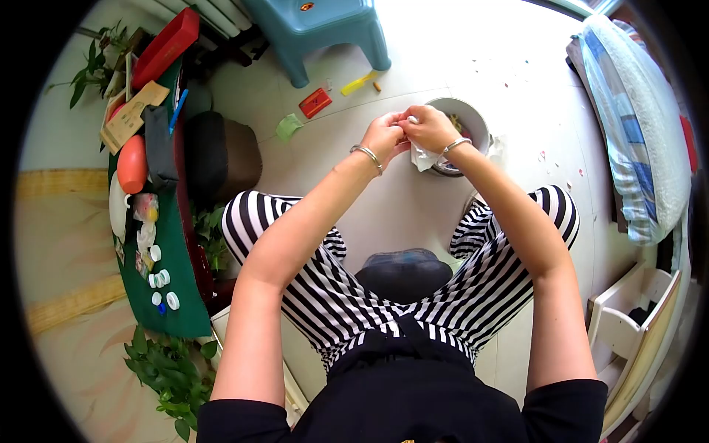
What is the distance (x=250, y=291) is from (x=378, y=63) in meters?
0.765

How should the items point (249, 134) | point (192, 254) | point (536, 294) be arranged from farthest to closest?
point (249, 134)
point (192, 254)
point (536, 294)

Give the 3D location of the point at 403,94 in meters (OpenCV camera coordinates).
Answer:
(0.144, -0.452, 0.668)

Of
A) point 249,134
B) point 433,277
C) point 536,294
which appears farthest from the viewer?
point 249,134

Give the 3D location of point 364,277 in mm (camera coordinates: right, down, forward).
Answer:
(8, 122, 545)

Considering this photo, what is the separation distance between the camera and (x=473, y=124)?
719 millimetres

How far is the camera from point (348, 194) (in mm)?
310

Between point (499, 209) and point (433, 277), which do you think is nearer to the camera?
point (499, 209)

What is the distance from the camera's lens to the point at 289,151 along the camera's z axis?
0.729 metres

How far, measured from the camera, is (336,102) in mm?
694

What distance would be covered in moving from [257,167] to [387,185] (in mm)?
462

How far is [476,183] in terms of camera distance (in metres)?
0.282

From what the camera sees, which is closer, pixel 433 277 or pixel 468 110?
pixel 433 277

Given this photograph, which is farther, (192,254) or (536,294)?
(192,254)

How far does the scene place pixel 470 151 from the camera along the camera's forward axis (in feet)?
0.890

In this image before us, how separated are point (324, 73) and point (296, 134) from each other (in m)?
0.260

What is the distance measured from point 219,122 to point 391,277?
653mm

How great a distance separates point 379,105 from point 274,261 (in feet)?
2.076

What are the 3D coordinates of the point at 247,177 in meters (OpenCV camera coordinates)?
(-0.380, -0.166, 0.675)

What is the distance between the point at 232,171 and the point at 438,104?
2.567 feet

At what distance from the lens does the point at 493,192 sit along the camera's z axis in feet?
0.854

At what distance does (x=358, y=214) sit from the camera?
73.7 centimetres

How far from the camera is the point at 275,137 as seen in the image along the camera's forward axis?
735 mm
